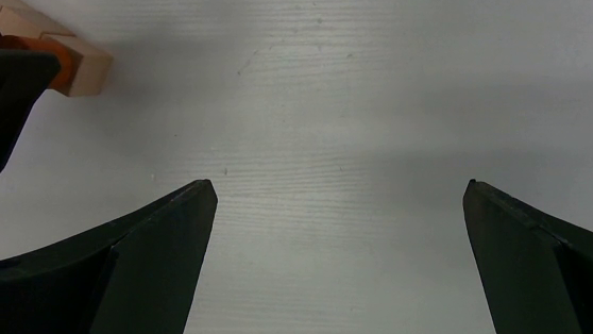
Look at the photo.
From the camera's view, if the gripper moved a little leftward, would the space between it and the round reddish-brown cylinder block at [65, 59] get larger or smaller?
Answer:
Smaller.
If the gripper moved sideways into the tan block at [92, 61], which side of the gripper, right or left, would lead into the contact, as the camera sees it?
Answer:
Left.
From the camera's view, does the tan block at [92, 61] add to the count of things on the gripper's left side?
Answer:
Yes.
